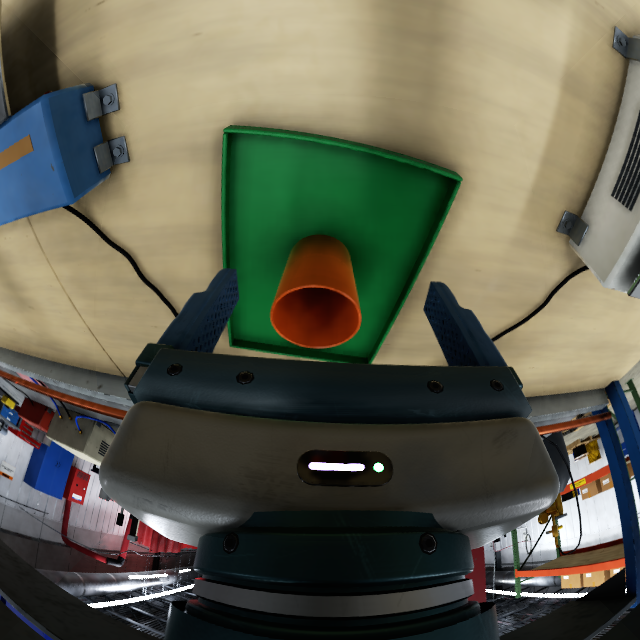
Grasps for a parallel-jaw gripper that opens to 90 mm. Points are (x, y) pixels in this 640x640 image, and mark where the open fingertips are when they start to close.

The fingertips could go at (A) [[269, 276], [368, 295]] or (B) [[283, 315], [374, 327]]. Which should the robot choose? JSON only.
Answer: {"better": "A", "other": "slips"}

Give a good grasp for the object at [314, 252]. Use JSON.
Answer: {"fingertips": [[266, 291], [368, 298]]}

